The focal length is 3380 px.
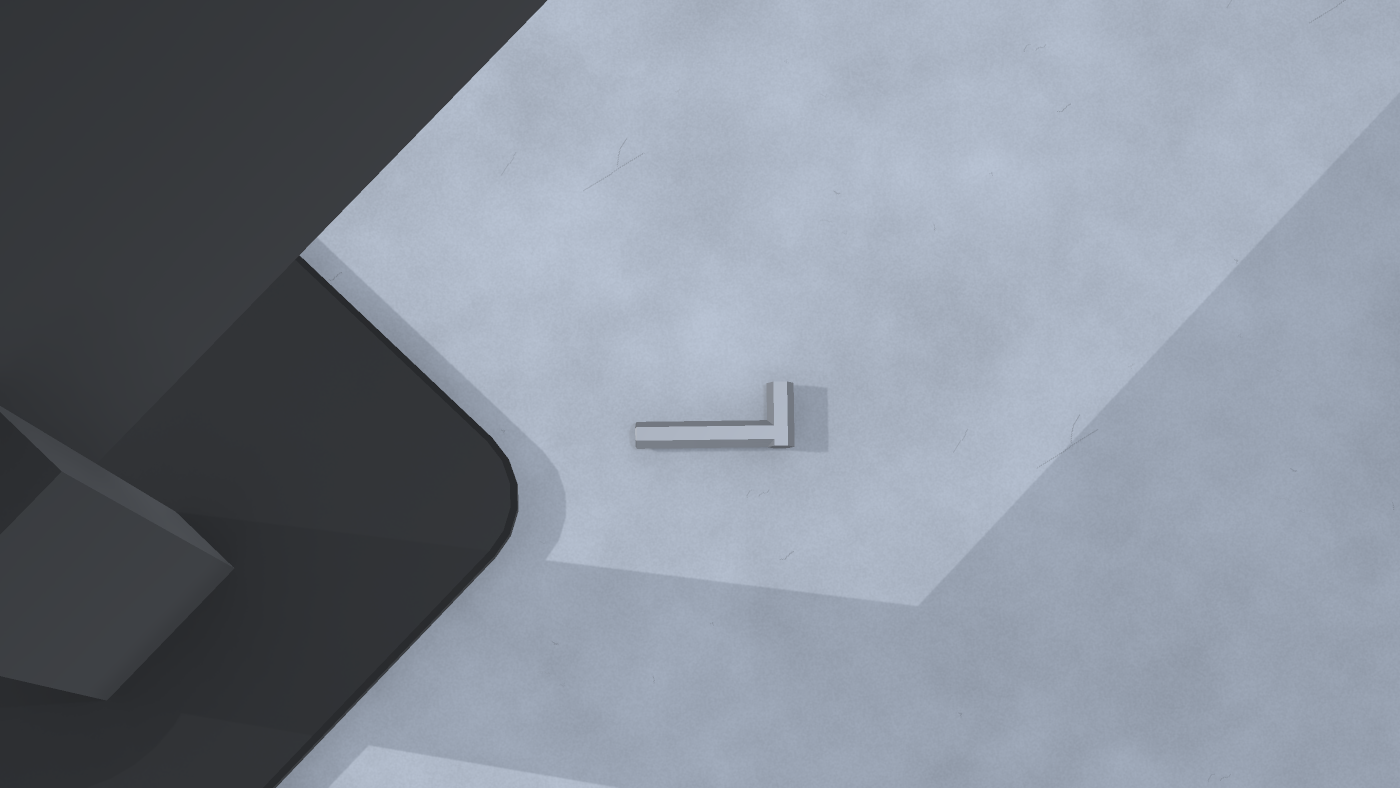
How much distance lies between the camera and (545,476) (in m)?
1.04

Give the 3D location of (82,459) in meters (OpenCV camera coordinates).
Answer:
(-0.157, 0.017, 0.861)

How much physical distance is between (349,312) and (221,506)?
7.1 centimetres

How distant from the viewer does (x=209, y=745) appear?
1017mm

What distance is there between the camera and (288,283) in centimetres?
103.5

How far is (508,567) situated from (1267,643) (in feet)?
0.76

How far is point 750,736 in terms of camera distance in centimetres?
102.6

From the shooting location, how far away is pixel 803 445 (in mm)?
1038

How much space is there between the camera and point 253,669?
1020 mm

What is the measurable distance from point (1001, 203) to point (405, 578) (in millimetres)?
217

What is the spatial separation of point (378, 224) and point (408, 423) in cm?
6.5

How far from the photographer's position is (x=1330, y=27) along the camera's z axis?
105.4 centimetres

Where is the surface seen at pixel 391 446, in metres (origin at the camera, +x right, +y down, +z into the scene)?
(-0.094, 0.016, 1.028)

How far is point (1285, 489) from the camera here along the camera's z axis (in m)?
1.03

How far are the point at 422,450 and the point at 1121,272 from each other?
0.729ft

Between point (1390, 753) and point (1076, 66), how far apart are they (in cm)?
23.2

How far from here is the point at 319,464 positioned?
3.372ft

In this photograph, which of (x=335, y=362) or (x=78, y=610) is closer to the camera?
(x=78, y=610)

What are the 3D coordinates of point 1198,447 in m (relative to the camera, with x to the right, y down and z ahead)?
(0.153, 0.016, 1.037)
